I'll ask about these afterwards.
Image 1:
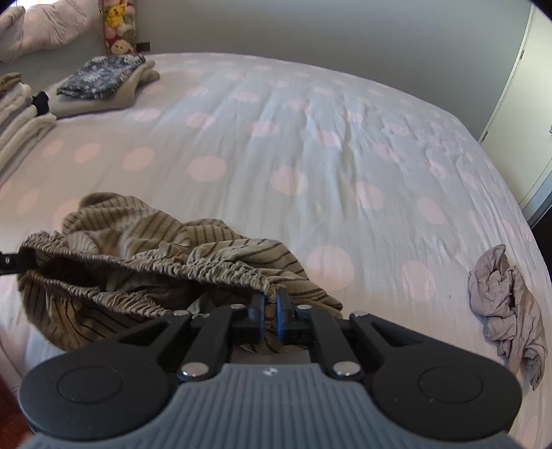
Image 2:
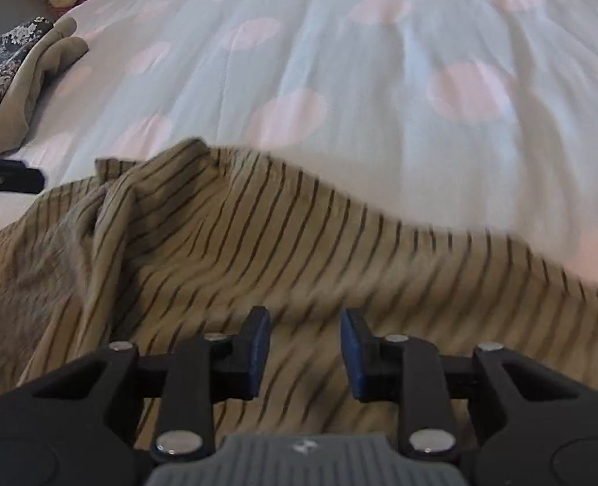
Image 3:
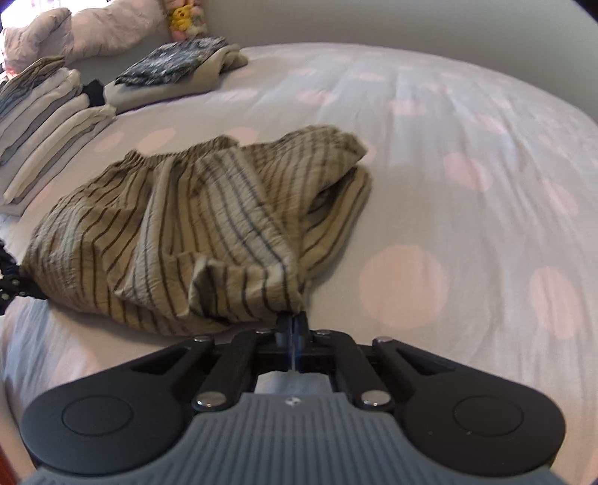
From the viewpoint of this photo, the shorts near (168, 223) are 7 inches away.
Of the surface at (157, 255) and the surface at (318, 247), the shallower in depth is the surface at (157, 255).
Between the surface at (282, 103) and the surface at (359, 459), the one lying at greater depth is the surface at (282, 103).
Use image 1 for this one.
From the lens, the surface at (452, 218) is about 18 inches away.
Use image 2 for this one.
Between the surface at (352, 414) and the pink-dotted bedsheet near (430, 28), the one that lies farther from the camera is the pink-dotted bedsheet near (430, 28).
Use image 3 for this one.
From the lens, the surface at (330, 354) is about 4 inches away.
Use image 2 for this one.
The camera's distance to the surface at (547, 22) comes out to 12 inches.
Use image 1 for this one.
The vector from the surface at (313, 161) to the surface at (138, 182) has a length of 13 inches.
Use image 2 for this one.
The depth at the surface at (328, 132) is 12 inches.
